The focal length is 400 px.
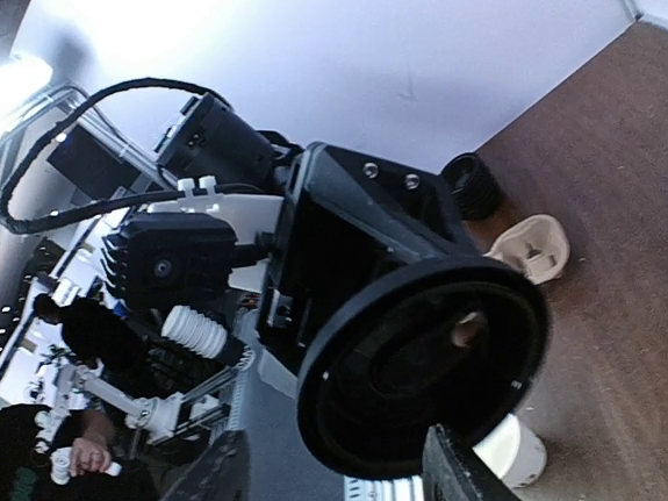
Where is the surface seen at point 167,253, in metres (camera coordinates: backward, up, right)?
(-0.139, -0.002, -0.062)

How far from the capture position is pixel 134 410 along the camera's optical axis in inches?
38.26

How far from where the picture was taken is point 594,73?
1.848 ft

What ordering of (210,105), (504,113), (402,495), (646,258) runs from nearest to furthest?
1. (210,105)
2. (646,258)
3. (402,495)
4. (504,113)

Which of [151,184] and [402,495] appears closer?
[402,495]

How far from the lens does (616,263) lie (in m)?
0.387

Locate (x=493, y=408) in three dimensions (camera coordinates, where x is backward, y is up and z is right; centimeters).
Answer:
(-12.3, -5.6, 5.6)

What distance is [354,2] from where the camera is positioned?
609 millimetres

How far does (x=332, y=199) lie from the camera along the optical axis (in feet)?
0.487

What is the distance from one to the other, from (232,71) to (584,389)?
0.761 meters

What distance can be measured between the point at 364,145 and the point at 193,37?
41.1 centimetres

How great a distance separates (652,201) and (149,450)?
1309 millimetres

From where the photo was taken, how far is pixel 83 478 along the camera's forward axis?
75.0 cm

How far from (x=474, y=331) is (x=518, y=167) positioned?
573 mm

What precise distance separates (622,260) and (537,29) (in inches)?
19.91

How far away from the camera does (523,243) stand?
1.604 ft

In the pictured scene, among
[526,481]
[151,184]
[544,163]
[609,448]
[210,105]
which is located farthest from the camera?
[151,184]

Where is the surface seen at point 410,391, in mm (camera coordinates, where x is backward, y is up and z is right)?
(-132, -50, 27)

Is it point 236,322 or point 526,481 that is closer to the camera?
point 526,481

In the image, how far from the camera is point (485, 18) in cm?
61.3

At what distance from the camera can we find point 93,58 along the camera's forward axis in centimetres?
65.0

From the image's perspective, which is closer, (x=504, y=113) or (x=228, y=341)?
(x=504, y=113)

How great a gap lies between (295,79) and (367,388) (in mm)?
697
